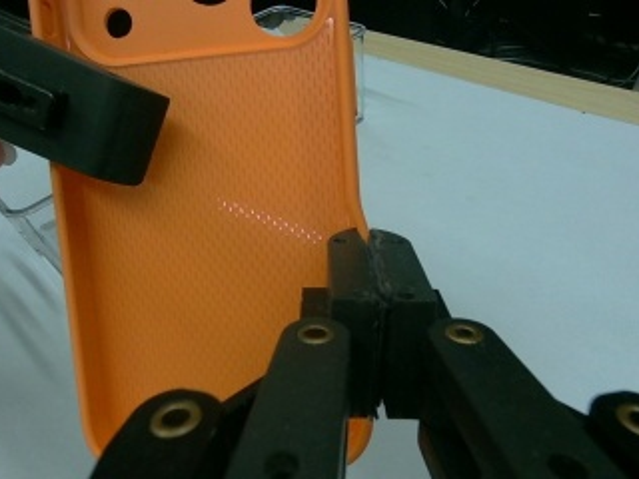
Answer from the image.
pixel (114, 154) depth from viewpoint ... 10.8 centimetres
pixel (598, 302) z distance from camera ... 22.1 centimetres
pixel (562, 66) depth ... 160.8 centimetres
